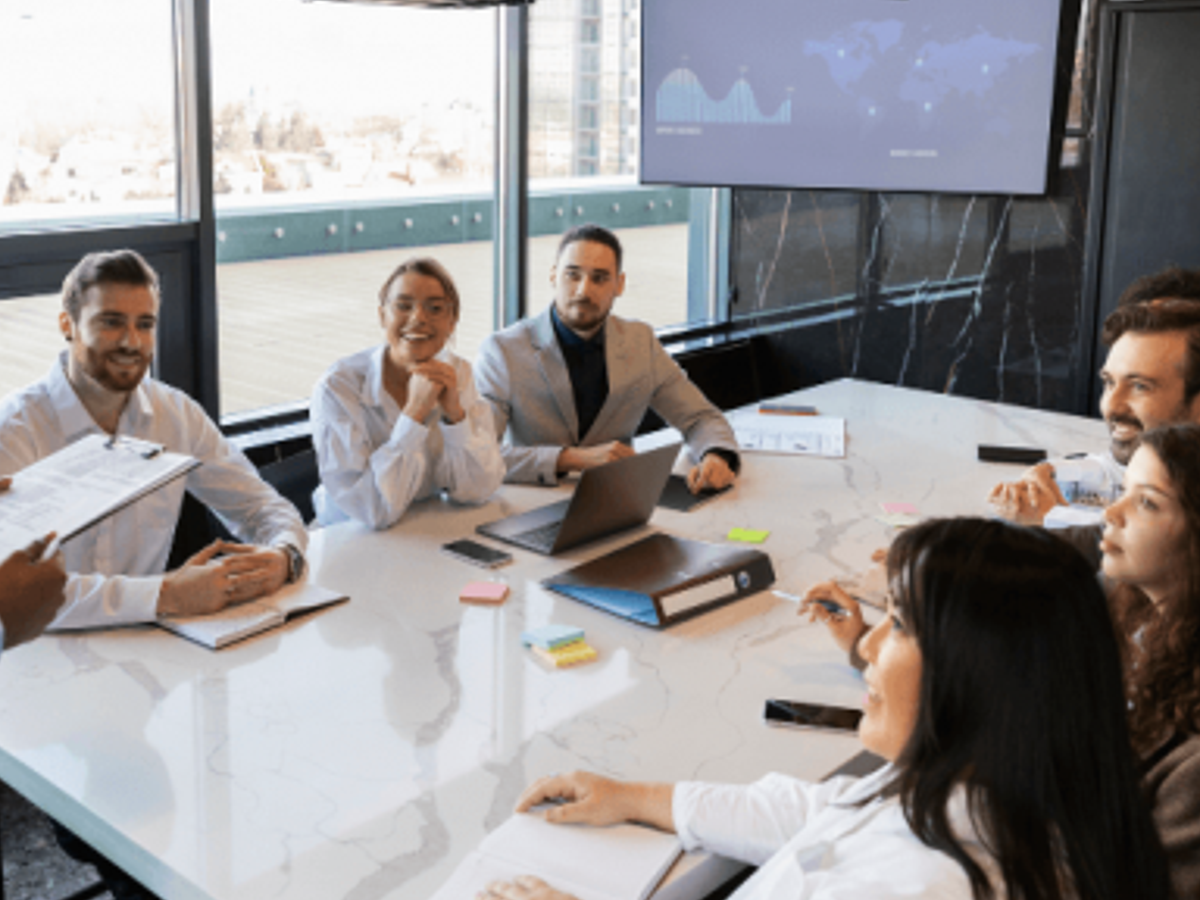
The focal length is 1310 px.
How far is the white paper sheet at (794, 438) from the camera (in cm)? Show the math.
Edge pixels: (734, 433), (845, 437)
Real span ~ 30.2 cm
Span in the image = sqrt((845 - 734)**2 + (437 - 433)**2) = 111 px
Depth = focal length * real span / span in the image = 1310 * 30.2 / 111 = 356.4 cm
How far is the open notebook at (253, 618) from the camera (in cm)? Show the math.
Edge pixels: (177, 635), (340, 593)
Real span ~ 28.1 cm
Span in the image = sqrt((340 - 177)**2 + (635 - 593)**2) = 168 px
Depth = focal length * real span / span in the image = 1310 * 28.1 / 168 = 219.1 cm
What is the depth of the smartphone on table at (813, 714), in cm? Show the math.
Edge pixels: (764, 709), (861, 719)
Real span ~ 14.1 cm
Span in the image = sqrt((861 - 764)**2 + (719 - 709)**2) = 98 px
Depth = focal length * real span / span in the image = 1310 * 14.1 / 98 = 188.5 cm
